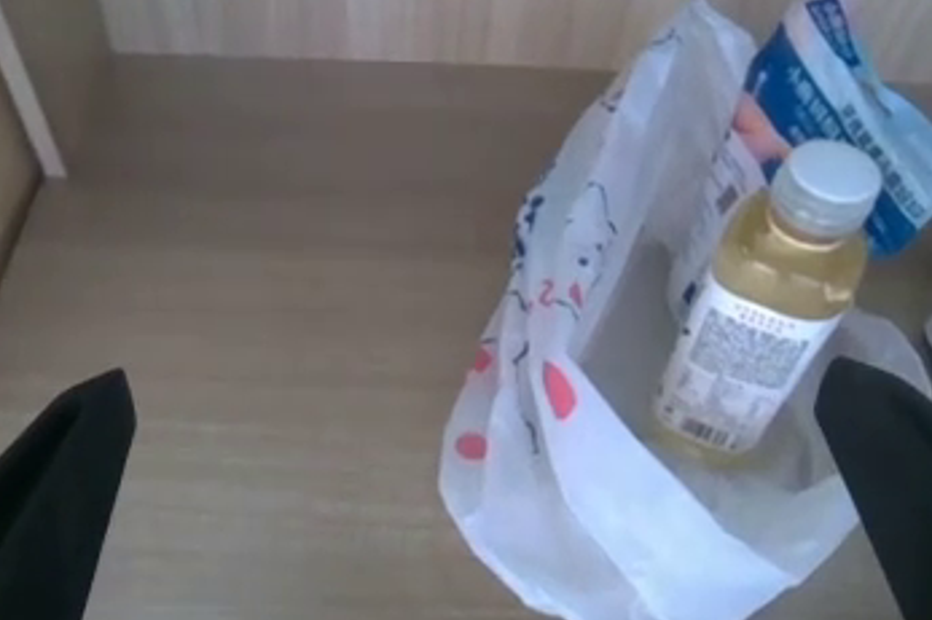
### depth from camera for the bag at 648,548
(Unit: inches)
From the lens, the bag at 648,548 is about 15 inches away.

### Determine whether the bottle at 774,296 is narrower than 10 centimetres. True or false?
true

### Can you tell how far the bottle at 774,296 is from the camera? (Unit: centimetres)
The z-distance from the camera to the bottle at 774,296 is 38 centimetres.

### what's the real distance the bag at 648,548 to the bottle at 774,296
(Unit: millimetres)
The distance of the bag at 648,548 from the bottle at 774,296 is about 121 millimetres.

